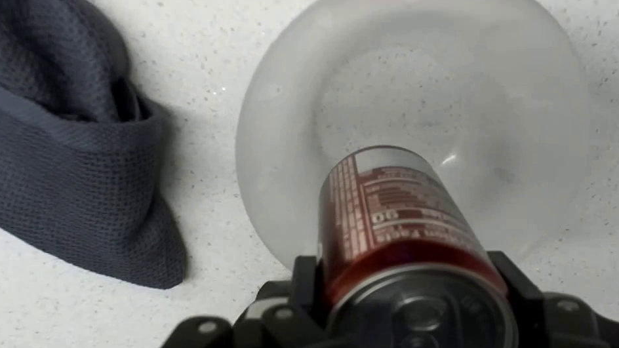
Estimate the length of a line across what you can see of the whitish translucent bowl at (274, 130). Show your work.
Actual size ≈ 20.4 cm
Edges: (236, 136), (595, 124)
Size in pixels = √((595 − 236)² + (136 − 124)²) = 359 px
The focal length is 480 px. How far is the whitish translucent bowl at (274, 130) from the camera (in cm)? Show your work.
Depth = focal length × actual size / size in pixels = 480 × 20.4 / 359 = 27.3 cm
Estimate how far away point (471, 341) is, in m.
0.129
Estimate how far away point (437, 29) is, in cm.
30.6
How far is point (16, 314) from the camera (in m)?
0.434
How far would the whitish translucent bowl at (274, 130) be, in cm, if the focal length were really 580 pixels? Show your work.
Depth = focal length × actual size / size in pixels = 580 × 20.4 / 359 = 33.0 cm
